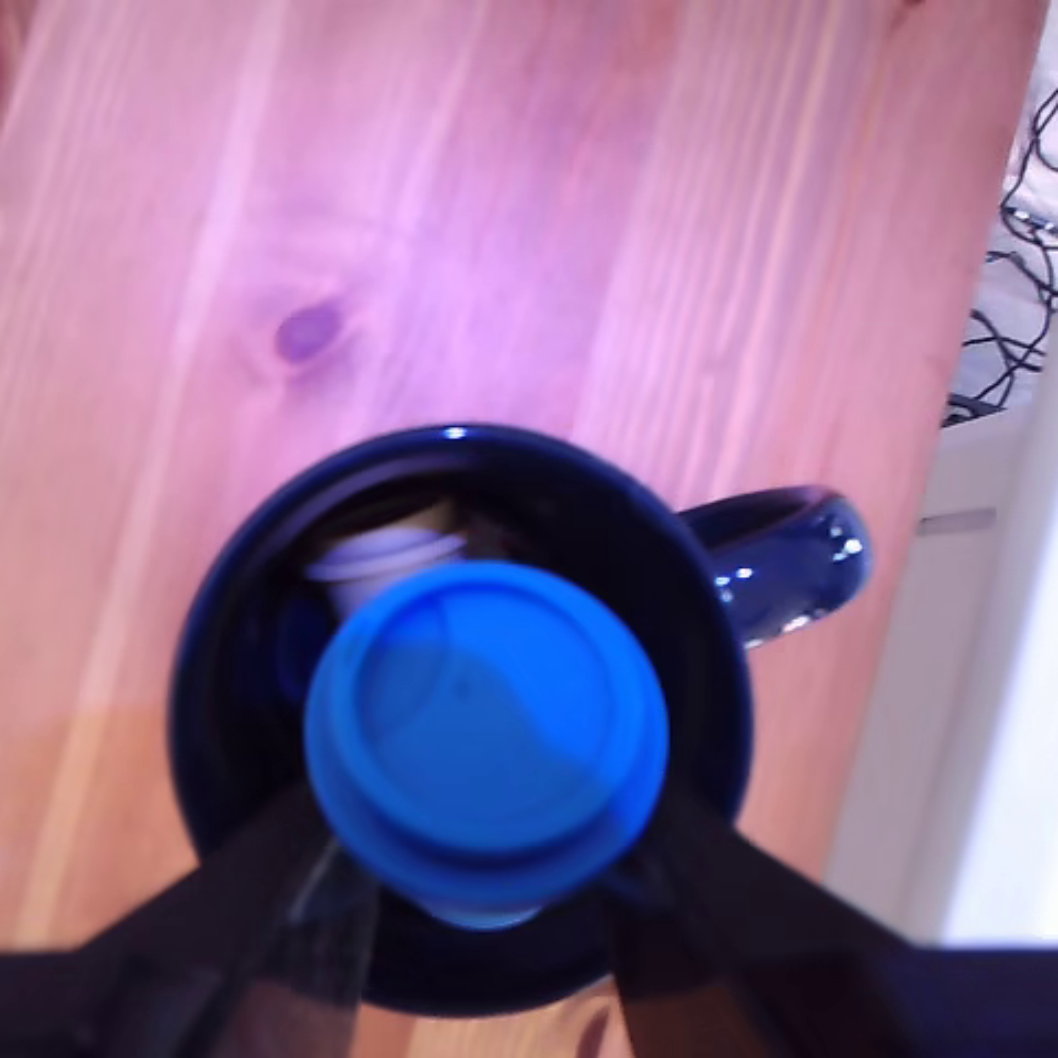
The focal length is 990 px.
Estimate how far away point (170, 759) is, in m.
0.133
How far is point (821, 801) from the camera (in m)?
0.242
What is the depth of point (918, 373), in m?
0.241
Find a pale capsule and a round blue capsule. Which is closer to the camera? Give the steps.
Pale capsule: pixel (389, 547), depth ≈ 18.6 cm
Round blue capsule: pixel (488, 728), depth ≈ 9.7 cm
Depths: 9.7 < 18.6
Answer: round blue capsule
